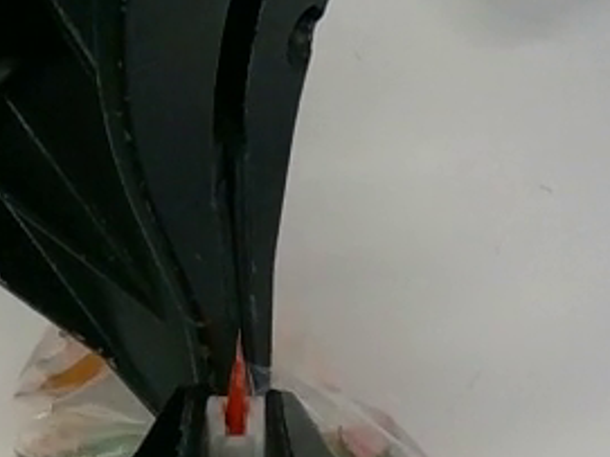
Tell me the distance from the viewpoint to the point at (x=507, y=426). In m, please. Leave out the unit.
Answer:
0.472
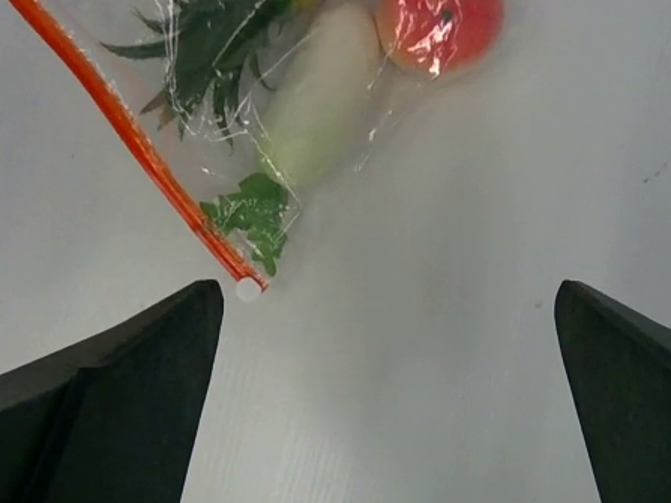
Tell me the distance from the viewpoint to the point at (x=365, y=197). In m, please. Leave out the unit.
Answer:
0.401
